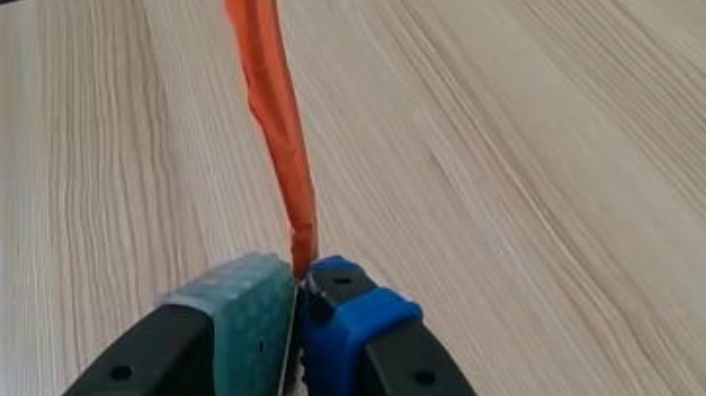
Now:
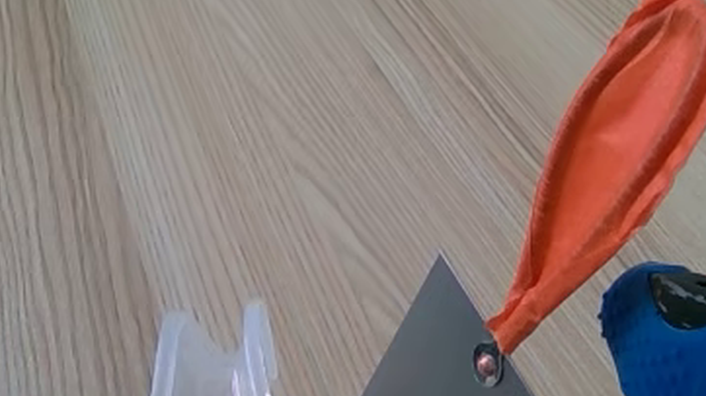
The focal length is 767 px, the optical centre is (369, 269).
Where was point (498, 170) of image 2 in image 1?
[538, 261]
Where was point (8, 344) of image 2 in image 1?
hidden
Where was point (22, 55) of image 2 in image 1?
[127, 134]
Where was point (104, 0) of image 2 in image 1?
[199, 88]
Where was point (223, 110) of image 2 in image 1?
hidden
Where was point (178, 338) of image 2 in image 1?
hidden
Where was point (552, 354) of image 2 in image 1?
out of view
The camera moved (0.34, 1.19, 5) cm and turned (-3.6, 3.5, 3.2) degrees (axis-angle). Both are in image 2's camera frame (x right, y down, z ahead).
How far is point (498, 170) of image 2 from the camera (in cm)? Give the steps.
Same point in image 1: (538, 261)
Lens distortion: small
With the camera's turn undone = (538, 261) rotated by (3.6, -3.5, -3.2) degrees = (488, 205)
Parallax in y = 205 - 170 = 35 px
Pixels from centre = 205 - 269 = -64 px
Depth = (focal length * move down - pixels from centre * move ahead) / parallax = (767 * 1.19 - (-64) * 5) / 35 = (912.73 - (-320)) / 35 = 1232.73 / 35 = 35.2 cm
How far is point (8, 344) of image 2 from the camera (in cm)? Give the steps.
Same point in image 1: hidden, so can't triangulate
Depth by eye: about 30.5 cm
